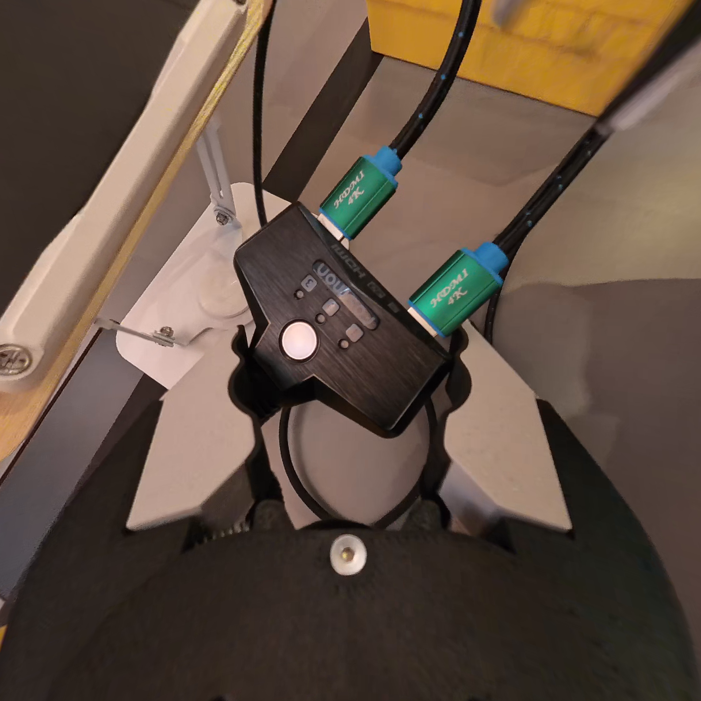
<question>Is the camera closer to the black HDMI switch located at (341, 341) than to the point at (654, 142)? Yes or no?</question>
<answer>Yes</answer>
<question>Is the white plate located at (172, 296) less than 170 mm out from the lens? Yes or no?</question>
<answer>No</answer>
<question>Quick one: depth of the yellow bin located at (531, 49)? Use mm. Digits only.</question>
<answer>277</answer>
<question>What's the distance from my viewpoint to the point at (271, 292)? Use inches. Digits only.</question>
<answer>4.5</answer>
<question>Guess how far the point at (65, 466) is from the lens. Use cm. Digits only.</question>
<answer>28.0</answer>
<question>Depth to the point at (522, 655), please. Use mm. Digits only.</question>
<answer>39</answer>
